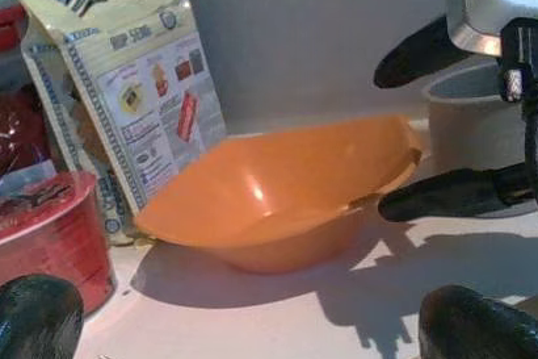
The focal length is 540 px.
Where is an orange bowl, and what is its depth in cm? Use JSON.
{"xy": [270, 203], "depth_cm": 42.1}
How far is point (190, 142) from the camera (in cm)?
45.7
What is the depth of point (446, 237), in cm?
32.7
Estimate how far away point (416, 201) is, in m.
0.242
